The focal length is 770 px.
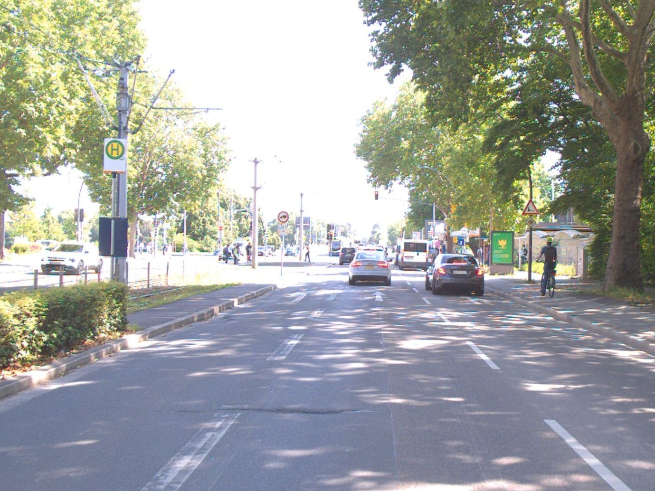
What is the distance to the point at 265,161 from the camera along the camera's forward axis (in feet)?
172

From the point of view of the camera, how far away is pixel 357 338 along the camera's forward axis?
43.4 feet

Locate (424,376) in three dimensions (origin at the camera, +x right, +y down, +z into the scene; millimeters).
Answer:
(1188, 1538, 9353)

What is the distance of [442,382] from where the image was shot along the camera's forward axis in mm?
8977

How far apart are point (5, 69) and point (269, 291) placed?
910 inches

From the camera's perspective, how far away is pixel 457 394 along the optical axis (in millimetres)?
8324

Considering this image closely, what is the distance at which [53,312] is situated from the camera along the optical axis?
10697mm

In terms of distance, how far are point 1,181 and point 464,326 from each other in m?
39.5

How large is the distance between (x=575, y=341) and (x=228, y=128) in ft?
222

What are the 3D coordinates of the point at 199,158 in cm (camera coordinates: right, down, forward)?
(-1324, -860, 8077)

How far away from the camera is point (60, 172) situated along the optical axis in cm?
4772

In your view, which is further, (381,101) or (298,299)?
(381,101)

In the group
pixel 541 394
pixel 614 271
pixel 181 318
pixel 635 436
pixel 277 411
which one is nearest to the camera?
pixel 635 436

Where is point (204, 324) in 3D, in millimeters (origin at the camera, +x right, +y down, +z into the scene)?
(-2656, 1623, 16823)

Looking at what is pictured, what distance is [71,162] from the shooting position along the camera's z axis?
47.9 metres

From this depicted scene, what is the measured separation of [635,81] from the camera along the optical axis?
22130 millimetres

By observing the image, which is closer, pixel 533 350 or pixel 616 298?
pixel 533 350

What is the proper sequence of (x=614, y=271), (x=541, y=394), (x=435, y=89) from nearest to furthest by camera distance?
(x=541, y=394) → (x=614, y=271) → (x=435, y=89)

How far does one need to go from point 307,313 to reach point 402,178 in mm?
48432

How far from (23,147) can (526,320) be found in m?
31.8

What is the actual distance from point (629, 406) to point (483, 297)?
18969mm

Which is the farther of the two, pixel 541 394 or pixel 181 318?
pixel 181 318

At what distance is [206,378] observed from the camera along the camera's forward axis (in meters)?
9.31
